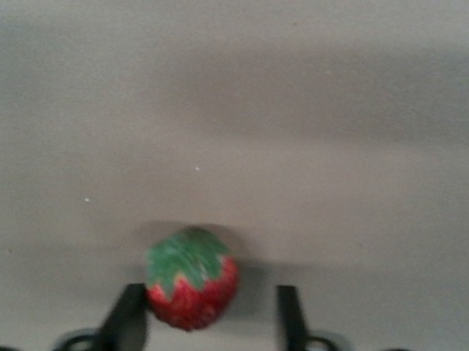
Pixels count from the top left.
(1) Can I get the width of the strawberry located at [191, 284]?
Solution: roughly 3.1 cm
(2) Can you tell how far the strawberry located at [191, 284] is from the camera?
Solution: roughly 14.1 cm
